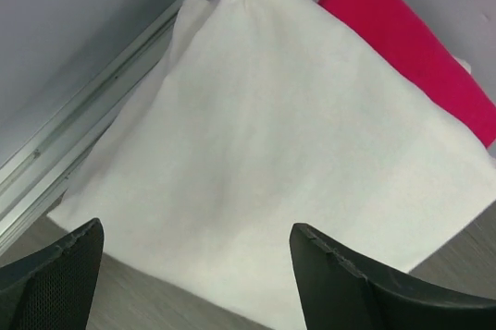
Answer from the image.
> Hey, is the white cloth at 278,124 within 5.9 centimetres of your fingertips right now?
no
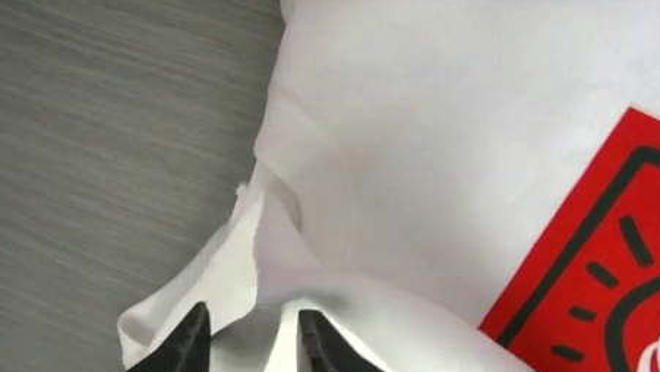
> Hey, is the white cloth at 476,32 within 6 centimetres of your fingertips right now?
no
